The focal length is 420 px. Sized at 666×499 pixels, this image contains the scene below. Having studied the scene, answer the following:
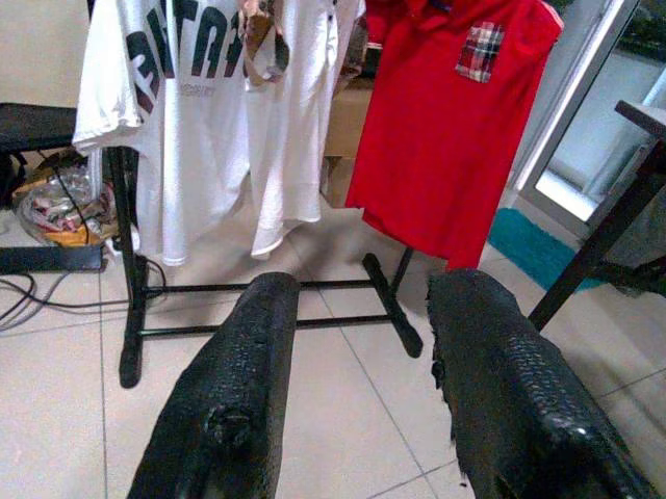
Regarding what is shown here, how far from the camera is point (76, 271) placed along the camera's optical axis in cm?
105.5

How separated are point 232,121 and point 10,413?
0.67 meters

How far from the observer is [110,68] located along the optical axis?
1.732 ft

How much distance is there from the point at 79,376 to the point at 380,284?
76.3cm

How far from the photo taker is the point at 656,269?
0.66m

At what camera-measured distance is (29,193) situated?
1069mm

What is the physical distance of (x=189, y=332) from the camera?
956 mm

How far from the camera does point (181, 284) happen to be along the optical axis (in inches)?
43.42

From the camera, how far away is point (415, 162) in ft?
2.91

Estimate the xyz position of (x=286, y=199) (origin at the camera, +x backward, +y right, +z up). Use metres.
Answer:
(-0.792, -0.088, 0.085)

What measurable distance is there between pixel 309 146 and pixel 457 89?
296 mm

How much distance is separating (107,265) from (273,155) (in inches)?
25.83

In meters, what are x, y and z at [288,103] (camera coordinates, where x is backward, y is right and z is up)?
(-0.661, -0.070, 0.222)

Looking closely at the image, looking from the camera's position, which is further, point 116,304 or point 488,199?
point 116,304

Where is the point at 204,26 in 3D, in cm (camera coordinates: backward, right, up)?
(-62.6, -19.3, 32.7)

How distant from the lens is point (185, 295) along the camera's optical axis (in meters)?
1.07

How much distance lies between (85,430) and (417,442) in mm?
646

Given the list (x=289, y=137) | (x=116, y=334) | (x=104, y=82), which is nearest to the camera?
(x=104, y=82)

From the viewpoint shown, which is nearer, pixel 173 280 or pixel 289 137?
pixel 289 137

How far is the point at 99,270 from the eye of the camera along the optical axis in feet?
3.51

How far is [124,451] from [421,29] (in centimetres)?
95.7

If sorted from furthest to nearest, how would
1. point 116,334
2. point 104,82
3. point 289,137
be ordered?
point 116,334 → point 289,137 → point 104,82

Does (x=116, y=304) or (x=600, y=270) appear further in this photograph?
(x=116, y=304)
